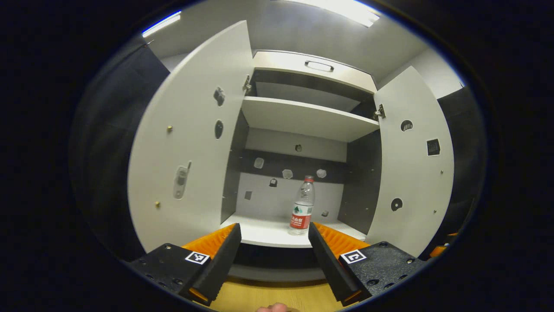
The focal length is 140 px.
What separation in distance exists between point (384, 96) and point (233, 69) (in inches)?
18.75

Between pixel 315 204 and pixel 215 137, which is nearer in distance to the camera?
pixel 215 137

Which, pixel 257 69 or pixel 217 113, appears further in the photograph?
pixel 257 69

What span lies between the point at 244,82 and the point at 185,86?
25.6cm

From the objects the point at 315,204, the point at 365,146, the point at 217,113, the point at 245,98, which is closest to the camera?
the point at 217,113

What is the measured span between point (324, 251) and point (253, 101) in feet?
1.389

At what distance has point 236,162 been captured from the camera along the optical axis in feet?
1.657

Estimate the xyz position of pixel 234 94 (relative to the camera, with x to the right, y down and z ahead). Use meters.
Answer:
(-0.097, -0.167, 0.281)

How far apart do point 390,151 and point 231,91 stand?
0.467 metres

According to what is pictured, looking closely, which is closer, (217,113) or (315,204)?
(217,113)

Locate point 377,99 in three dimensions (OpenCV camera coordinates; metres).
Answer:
(0.375, -0.247, 0.367)

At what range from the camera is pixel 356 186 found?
491mm

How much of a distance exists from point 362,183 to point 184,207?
0.557 m

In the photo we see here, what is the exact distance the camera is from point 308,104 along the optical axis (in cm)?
38.6

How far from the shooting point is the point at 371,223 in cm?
32.9

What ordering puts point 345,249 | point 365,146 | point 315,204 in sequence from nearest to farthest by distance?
point 345,249 → point 365,146 → point 315,204

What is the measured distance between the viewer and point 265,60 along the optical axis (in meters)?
0.388

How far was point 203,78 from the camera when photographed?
0.470 feet

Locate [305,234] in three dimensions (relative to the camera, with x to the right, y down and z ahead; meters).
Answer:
(0.097, 0.290, 0.388)

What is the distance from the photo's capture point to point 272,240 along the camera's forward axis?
331mm

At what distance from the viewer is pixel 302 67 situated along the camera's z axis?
38.5cm

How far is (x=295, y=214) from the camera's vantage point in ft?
1.260

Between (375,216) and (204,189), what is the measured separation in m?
0.474
